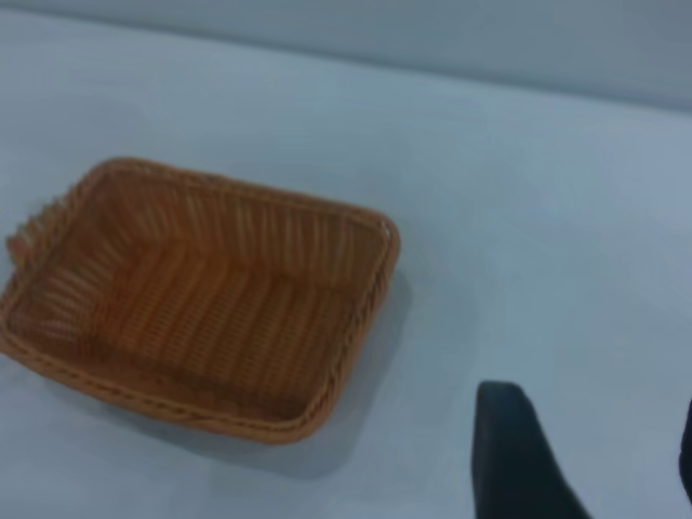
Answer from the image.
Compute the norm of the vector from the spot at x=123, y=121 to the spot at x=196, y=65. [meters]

My estimate is 0.112 m.

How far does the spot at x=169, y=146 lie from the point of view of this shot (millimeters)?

I'd say 735 mm.

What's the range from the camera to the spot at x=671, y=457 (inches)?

Roughly 19.0 in from the viewpoint.

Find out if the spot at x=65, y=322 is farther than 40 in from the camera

No

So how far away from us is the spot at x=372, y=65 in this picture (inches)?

29.6 in from the camera.

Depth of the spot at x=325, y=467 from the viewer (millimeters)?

Looks like 518 mm.

